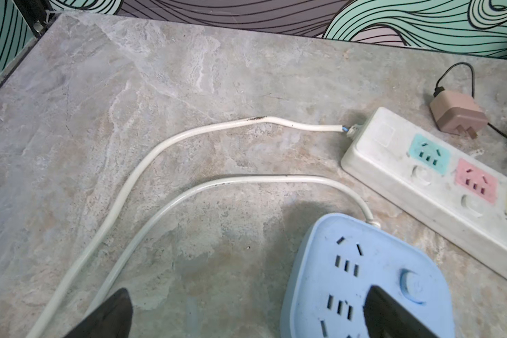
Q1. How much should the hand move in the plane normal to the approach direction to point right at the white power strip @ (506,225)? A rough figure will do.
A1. right by 21 centimeters, down by 4 centimeters

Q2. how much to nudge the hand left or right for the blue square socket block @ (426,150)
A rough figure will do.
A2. right by 17 centimeters

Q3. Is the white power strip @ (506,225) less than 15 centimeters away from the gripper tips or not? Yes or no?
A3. no

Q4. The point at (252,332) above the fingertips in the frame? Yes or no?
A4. no

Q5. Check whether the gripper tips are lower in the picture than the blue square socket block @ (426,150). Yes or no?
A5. yes

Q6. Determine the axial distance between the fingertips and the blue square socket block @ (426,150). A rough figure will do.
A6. 14 centimeters

